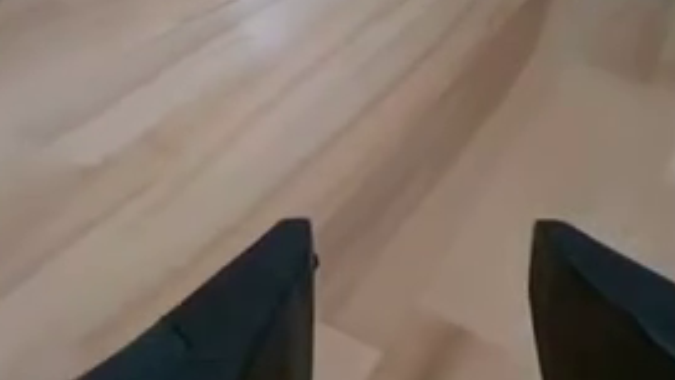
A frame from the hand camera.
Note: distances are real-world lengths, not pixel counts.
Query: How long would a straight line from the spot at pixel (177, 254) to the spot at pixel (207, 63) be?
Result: Close to 5.5 inches.
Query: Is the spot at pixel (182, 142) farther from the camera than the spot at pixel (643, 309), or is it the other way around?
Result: The spot at pixel (182, 142) is further away.
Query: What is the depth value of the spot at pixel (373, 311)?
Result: That's 11.1 inches.
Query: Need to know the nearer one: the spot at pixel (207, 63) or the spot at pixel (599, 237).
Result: It's the spot at pixel (599, 237).
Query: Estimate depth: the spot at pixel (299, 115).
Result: 14.7 inches, roughly.
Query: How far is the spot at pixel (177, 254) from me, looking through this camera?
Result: Looks like 11.4 inches.
